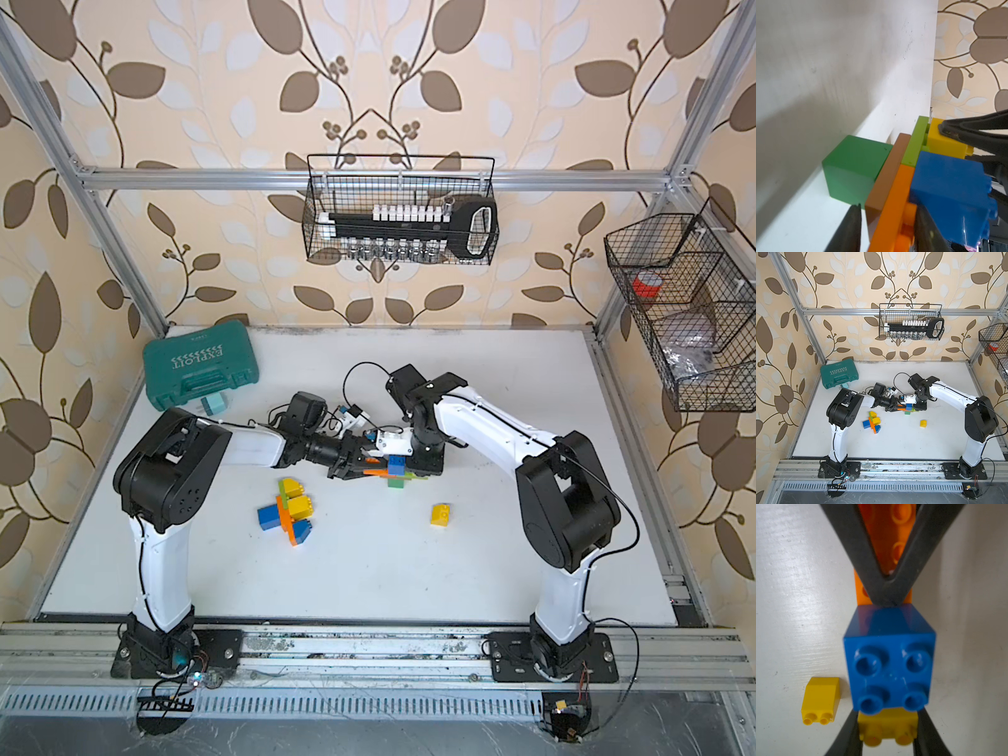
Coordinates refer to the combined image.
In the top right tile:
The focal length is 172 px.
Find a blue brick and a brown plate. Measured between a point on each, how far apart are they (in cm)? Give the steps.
Blue brick: at (948, 190), depth ≈ 9.0 cm
Brown plate: at (887, 171), depth ≈ 10.3 cm
Offset in the image plane ≈ 3.3 cm
Depth offset = 10.3 − 9.0 = 1.3 cm
Distance = √(offset in the image plane² + depth offset²) = √(3.3² + 1.3²) = 3.5 cm
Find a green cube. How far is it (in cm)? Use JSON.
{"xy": [855, 166], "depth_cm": 10.9}
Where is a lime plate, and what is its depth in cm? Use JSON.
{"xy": [916, 142], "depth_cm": 12.7}
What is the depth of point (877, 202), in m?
0.086
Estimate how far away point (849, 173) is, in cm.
10.6
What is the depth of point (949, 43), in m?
0.579
